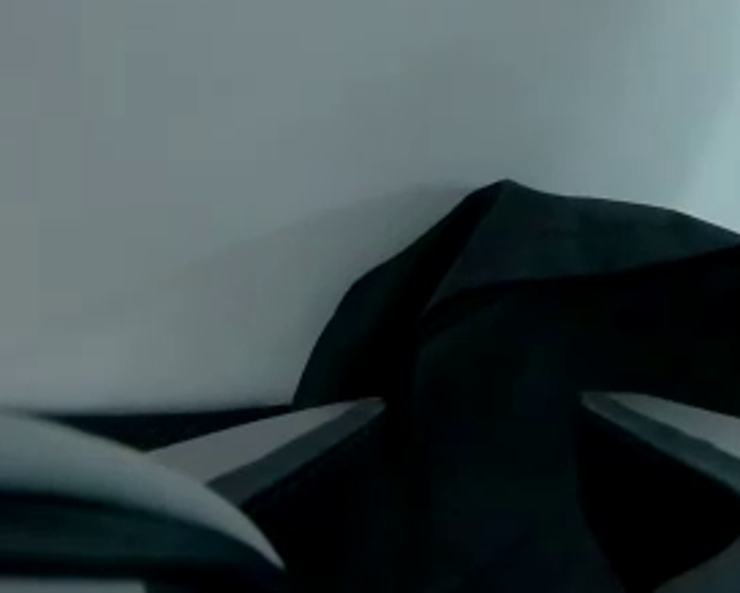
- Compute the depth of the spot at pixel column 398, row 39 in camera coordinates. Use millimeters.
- 120mm
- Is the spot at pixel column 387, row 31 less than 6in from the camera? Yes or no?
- yes
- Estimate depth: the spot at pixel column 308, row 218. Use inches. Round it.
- 6in
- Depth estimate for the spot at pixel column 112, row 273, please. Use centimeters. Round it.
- 14cm
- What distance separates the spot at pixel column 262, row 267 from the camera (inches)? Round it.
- 7in
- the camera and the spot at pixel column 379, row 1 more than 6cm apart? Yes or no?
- yes
